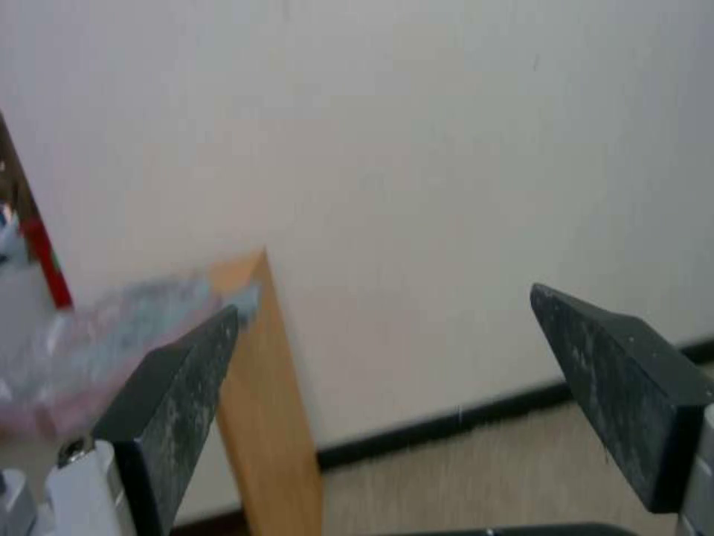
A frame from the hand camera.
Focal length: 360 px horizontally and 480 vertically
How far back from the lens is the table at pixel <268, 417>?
Around 54.0 centimeters.
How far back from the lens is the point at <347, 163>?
Around 69.8 centimeters.
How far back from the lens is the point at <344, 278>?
Around 75.8 centimeters.
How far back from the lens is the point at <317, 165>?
Around 69.7 centimeters.
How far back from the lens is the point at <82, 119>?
Around 66.2 centimeters.
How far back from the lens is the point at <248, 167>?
Around 69.3 centimeters.
